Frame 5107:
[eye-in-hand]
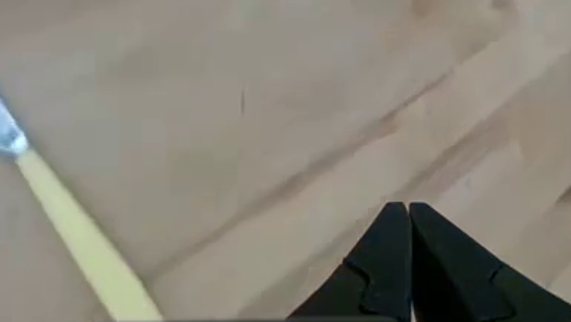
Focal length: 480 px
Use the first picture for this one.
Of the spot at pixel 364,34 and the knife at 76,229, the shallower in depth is the knife at 76,229.
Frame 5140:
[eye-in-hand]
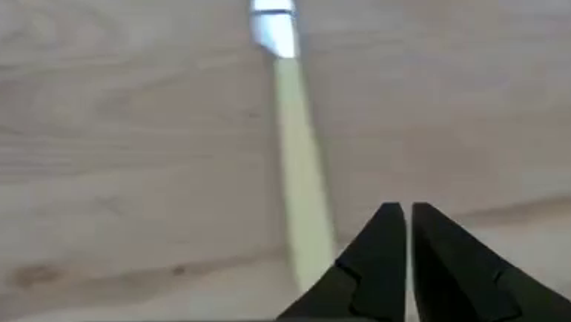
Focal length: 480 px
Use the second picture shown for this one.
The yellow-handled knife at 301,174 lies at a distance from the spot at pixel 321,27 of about 6.7 centimeters.
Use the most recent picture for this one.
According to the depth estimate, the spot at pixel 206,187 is 22.2 centimeters from the camera.
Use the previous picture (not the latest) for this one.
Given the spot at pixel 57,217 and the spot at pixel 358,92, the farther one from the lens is the spot at pixel 358,92.
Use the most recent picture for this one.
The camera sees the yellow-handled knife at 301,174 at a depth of 22.3 centimeters.
